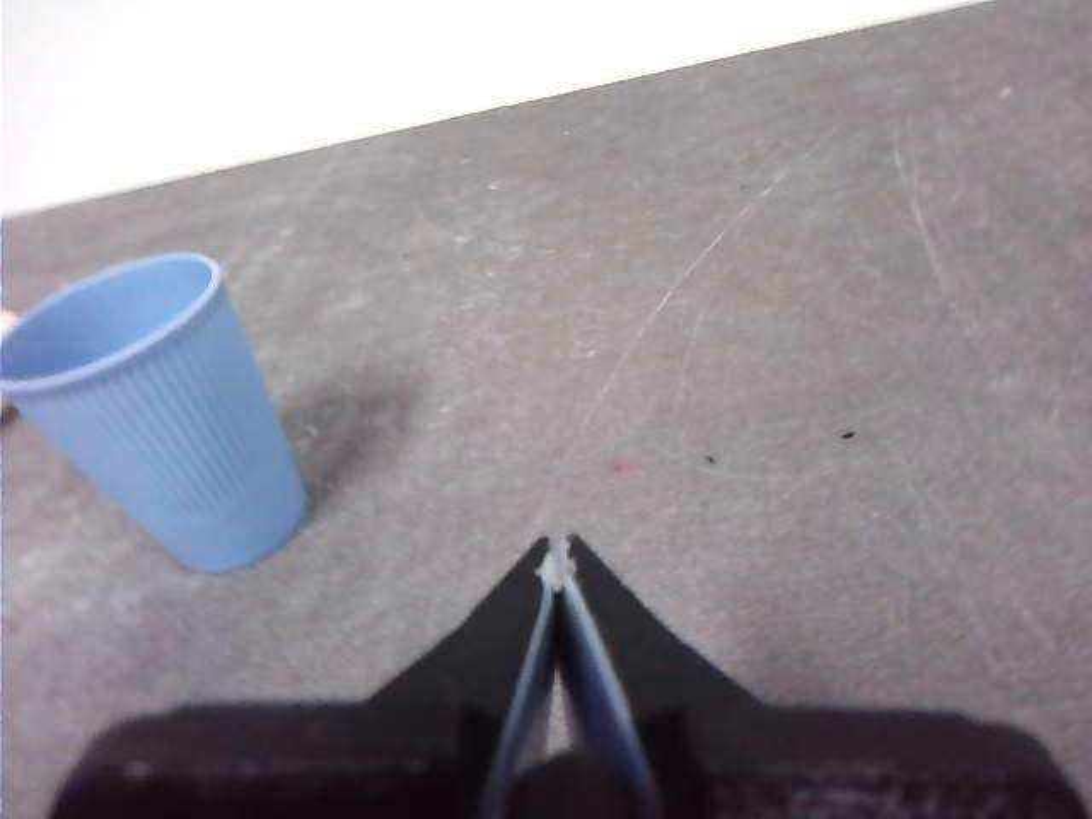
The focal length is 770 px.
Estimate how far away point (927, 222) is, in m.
0.389
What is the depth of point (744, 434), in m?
0.302
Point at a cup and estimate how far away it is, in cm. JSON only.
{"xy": [162, 412], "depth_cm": 25.8}
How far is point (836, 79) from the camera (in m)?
0.566
